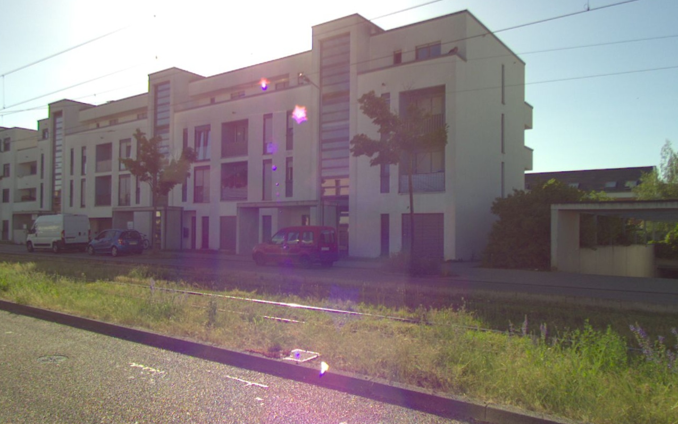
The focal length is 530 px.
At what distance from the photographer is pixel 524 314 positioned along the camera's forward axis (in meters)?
9.90

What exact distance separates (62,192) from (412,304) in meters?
44.6

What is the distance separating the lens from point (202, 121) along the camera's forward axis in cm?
3633

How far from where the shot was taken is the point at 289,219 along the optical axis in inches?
1310

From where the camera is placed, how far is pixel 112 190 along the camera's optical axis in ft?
138

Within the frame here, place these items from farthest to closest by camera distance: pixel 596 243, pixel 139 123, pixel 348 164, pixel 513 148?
pixel 139 123 > pixel 513 148 > pixel 348 164 > pixel 596 243

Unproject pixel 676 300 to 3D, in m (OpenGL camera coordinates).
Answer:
(7.57, -1.96, -13.01)

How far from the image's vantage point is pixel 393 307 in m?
10.4

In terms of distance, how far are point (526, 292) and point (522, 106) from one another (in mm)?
24919

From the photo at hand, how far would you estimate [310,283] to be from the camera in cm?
1525

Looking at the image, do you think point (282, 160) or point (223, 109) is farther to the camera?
point (223, 109)

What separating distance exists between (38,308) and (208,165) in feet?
93.1

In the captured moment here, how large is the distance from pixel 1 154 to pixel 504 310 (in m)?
62.4

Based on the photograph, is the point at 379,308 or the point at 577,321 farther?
the point at 379,308

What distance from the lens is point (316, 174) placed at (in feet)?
101

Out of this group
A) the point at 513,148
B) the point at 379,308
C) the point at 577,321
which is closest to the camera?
the point at 577,321

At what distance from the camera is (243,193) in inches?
1337

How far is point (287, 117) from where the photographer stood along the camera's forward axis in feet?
106

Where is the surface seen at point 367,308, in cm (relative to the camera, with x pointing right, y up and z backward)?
(53, -181, -1039)

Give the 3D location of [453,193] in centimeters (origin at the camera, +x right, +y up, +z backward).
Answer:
(543, 84, -2637)

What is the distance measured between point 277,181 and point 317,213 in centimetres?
347

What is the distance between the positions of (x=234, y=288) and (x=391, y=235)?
50.8 ft

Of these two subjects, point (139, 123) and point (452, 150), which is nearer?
point (452, 150)
